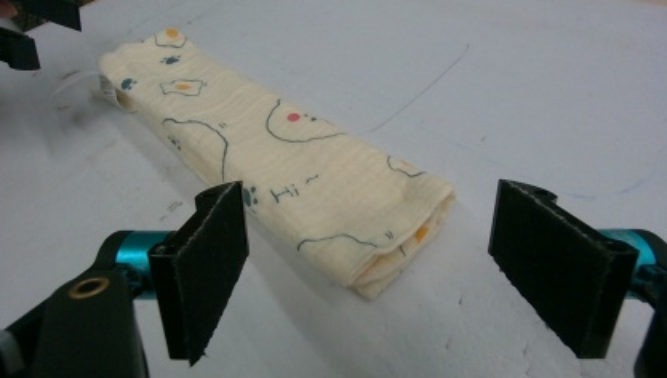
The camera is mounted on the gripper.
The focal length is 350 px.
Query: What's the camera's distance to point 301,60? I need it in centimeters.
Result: 28.4 cm
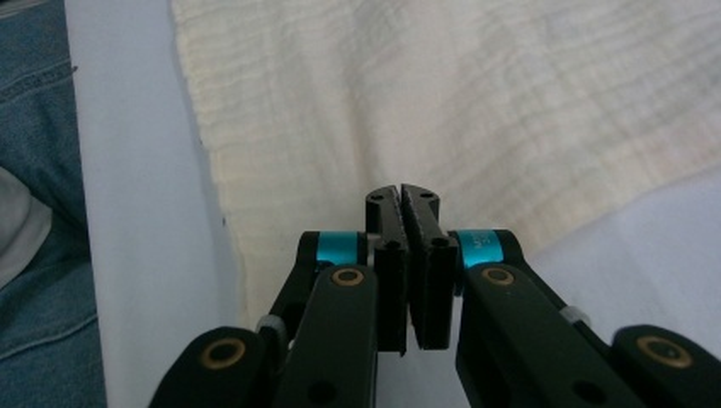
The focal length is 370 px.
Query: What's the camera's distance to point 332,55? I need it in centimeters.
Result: 14.7 cm
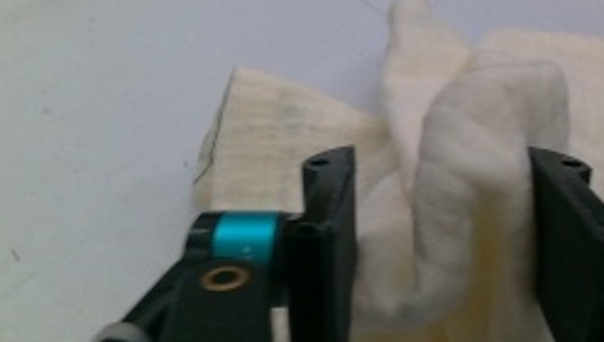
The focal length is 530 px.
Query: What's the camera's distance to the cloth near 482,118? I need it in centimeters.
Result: 9.3 cm
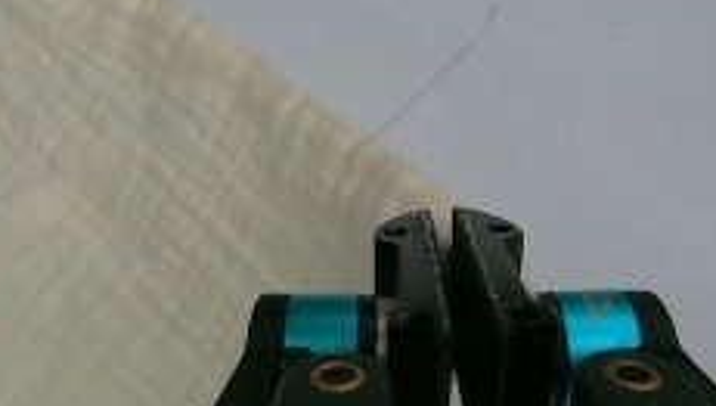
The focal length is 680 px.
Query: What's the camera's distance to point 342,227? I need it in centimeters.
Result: 14.7 cm
